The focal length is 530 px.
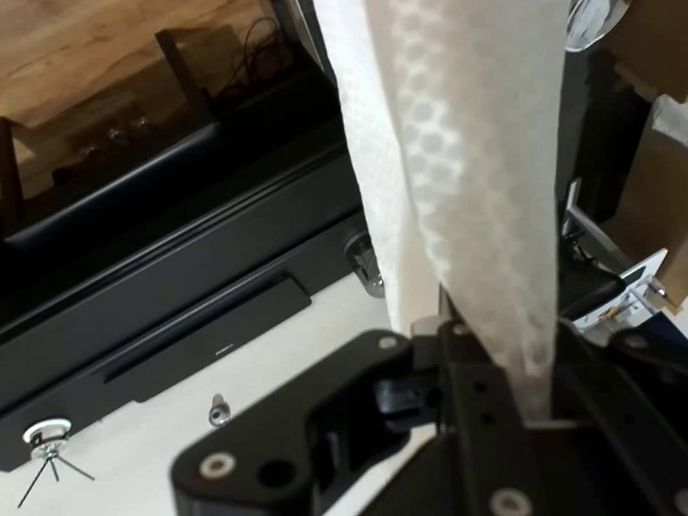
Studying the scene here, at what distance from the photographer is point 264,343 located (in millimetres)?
1503

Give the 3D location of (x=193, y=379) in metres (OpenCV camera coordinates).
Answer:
(-0.415, 0.338, 1.495)

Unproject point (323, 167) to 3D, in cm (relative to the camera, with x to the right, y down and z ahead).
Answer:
(-4.5, -20.8, 121.3)

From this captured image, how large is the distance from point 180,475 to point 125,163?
140.3cm

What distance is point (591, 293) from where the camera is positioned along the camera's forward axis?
102.01 inches

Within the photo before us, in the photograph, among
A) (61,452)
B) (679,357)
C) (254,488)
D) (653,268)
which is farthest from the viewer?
(653,268)

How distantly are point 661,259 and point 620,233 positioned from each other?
0.558 m

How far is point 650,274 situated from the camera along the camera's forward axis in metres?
3.014

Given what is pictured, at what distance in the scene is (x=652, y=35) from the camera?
1.910m

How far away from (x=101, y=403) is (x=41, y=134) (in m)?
0.840

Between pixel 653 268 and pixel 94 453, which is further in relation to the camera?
pixel 653 268

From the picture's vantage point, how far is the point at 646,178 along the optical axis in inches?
113.76

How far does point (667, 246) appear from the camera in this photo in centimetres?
299.8

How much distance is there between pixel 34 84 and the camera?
156.3cm

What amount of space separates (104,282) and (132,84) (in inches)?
30.50

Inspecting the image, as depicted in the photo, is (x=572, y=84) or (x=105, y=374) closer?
(x=105, y=374)

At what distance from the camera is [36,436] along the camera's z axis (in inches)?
54.73

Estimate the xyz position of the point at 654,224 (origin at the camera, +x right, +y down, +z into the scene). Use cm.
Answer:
(187.0, -20.1, 302.8)

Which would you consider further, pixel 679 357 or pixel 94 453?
pixel 94 453

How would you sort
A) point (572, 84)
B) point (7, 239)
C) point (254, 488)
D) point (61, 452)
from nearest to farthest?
point (254, 488) < point (7, 239) < point (61, 452) < point (572, 84)

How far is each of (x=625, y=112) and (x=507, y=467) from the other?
343.7 cm

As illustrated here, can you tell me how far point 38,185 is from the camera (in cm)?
177.6

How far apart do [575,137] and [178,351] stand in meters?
2.517
